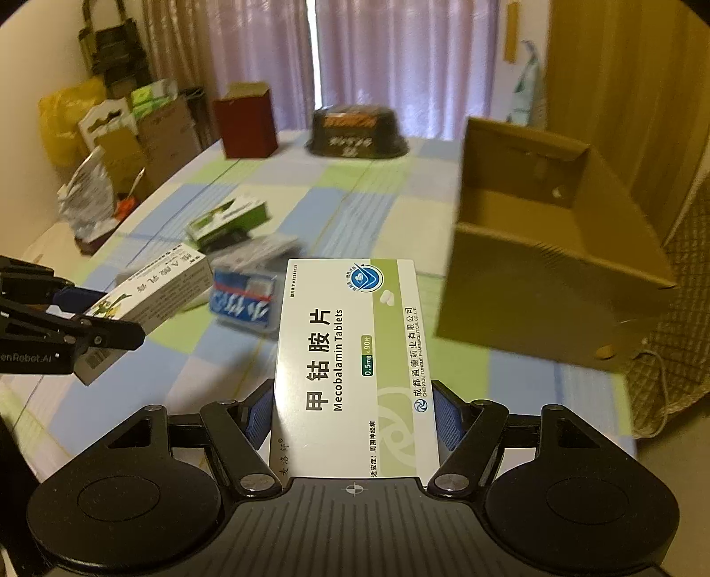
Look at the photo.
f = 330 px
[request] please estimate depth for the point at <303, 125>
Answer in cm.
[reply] roughly 149.0 cm
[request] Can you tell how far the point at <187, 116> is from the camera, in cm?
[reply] roughly 119.4 cm
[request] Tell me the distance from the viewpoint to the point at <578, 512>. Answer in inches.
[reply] roughly 1.6 in
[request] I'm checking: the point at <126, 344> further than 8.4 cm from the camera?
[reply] yep
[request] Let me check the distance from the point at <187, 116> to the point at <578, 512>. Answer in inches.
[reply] roughly 65.8 in
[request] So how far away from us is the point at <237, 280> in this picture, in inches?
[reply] roughly 12.1 in
